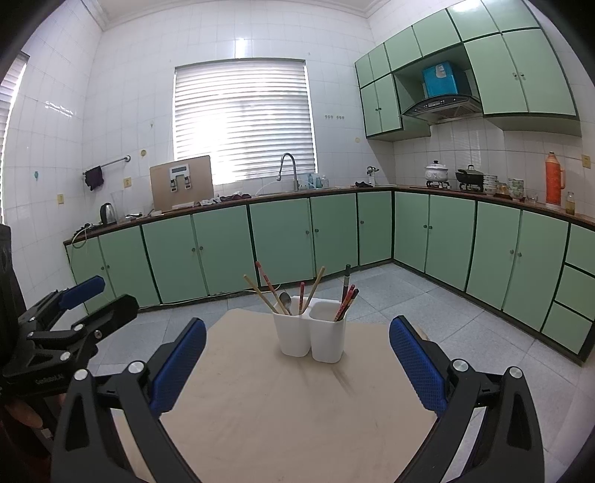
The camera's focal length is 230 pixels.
Where along the depth axis is the spot at pixel x=282, y=446, counting from the camera (centimeters)? Use a full sentence.
Seen from the camera, the spot at pixel x=282, y=446 lies at a depth of 26.6cm.

how far is the spot at pixel x=211, y=385 from the spot at pixel x=291, y=375 in real life
Use centimeters. Use a full sentence.
The direct distance between the spot at pixel x=291, y=375 and the spot at pixel x=211, y=385 works out to 17.3cm.

Give the depth of the spot at pixel x=211, y=385 relative to the camera. Use centimeters. Use a full sentence.
The distance between the lens and the spot at pixel x=211, y=385 is 40.2cm.

